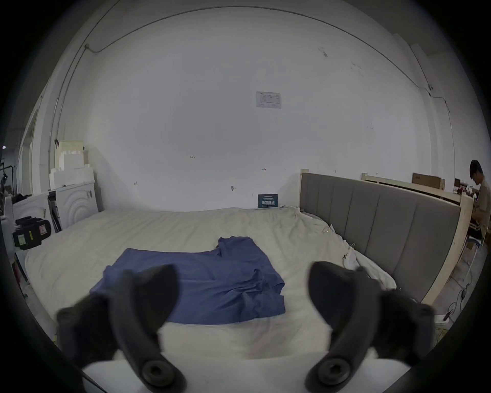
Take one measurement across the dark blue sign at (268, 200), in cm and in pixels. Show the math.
Actual span ~ 17.6 cm
Endpoints: (258, 201), (277, 200)
Apparent span = sqrt((277 - 258)**2 + (201 - 200)**2) = 19 px
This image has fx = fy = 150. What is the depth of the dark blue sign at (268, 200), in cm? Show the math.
Distance = focal length * actual span / apparent span = 150 * 17.6 / 19 = 138.9 cm
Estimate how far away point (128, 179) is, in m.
1.16
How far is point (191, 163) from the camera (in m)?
1.17
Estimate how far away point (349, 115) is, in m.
1.14
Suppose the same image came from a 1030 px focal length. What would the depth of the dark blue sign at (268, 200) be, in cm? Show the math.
Distance = focal length * actual span / apparent span = 1030 * 17.6 / 19 = 954.1 cm
